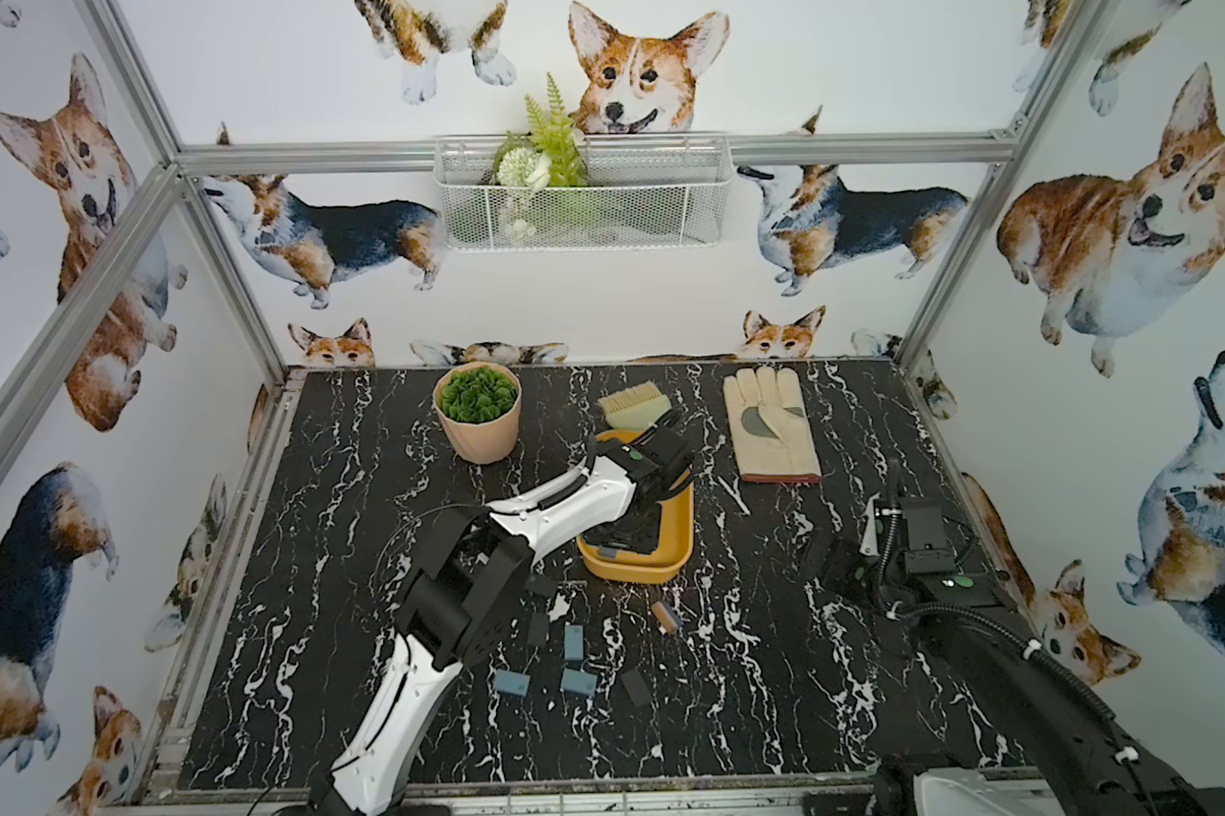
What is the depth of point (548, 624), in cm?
92.5
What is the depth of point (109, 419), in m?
0.803
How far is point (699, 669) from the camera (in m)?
0.882
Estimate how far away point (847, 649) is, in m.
0.899
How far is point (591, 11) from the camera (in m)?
0.832
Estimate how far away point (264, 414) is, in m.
1.237
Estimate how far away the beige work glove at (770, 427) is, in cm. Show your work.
Physical span ≈ 12.9 cm
Endpoints: (734, 434), (807, 420)
Span in pixels = √((807 − 734)² + (434 − 420)²) = 74 px
Focal length ≈ 660 px
Distance from the camera = focal length × physical span ÷ span in pixels = 660 × 12.9 ÷ 74 = 115.1 cm
